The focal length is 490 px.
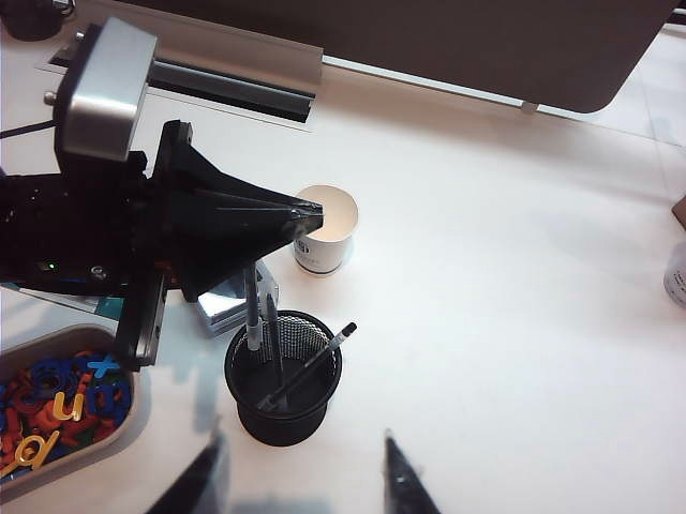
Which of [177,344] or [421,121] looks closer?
[177,344]

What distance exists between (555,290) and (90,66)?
52.7 centimetres

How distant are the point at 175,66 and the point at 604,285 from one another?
65.3cm

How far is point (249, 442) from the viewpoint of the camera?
437 millimetres

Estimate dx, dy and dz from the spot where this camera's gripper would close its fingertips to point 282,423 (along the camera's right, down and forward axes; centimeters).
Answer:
(-4.4, 9.7, 29.3)

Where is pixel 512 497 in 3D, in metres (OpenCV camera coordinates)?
(0.146, 0.216, 0.437)

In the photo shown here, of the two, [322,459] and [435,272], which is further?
[435,272]

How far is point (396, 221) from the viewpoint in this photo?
0.602 m

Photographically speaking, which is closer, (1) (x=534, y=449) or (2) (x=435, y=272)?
(1) (x=534, y=449)

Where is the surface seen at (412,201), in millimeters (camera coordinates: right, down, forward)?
(80, -69, 623)

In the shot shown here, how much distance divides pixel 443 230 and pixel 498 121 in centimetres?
24.3

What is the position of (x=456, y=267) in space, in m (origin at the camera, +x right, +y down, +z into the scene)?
(0.126, 0.014, 0.573)

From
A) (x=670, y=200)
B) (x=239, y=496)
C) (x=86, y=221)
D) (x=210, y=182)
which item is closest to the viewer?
(x=86, y=221)

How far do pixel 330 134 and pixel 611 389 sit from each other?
0.459m

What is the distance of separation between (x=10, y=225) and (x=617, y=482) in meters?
0.520

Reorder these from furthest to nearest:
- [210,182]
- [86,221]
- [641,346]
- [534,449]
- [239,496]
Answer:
[641,346] > [534,449] > [239,496] > [210,182] > [86,221]

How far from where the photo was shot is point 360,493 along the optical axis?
424mm

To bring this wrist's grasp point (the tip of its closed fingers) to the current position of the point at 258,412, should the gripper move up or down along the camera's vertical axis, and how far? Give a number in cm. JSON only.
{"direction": "down", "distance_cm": 7.8}

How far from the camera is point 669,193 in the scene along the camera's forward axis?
2.259 feet

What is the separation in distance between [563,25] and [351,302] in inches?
17.67

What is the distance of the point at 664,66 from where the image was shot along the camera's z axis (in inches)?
34.61

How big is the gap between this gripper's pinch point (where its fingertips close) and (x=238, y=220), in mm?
174

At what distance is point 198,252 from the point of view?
0.256m

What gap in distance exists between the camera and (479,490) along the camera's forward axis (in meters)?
0.437

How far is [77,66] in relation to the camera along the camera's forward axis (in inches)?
7.06

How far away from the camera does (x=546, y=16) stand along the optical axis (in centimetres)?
61.9

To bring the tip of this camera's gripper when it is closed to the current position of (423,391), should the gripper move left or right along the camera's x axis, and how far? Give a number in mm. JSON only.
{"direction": "right", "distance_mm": 83}
